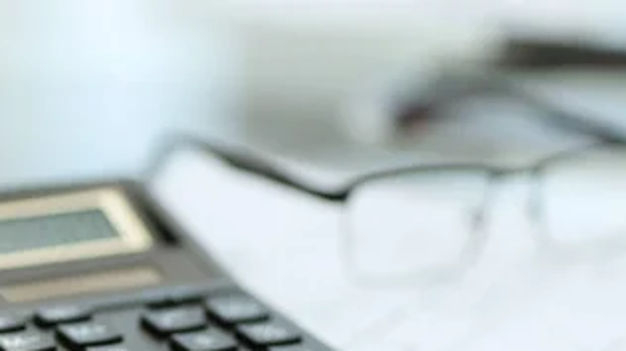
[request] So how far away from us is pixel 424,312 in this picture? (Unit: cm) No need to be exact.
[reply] 87 cm.
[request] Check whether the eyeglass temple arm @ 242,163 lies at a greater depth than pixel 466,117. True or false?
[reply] False.
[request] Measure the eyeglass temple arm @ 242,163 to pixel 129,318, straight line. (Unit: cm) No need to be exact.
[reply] 18 cm.
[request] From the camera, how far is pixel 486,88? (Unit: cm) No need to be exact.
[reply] 110 cm.
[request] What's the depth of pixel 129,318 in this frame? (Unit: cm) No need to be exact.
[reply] 80 cm.
